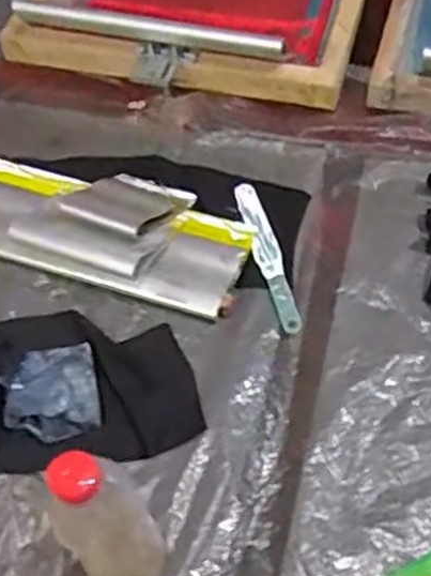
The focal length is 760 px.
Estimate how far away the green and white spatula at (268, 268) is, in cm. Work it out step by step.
Opposite edges: (245, 182), (291, 336)
Real size ≈ 18.2 cm
Apparent size = √((291 - 245)² + (336 - 182)²) = 161 px
Depth = focal length · real size / apparent size = 760 · 18.2 / 161 = 85.9 cm
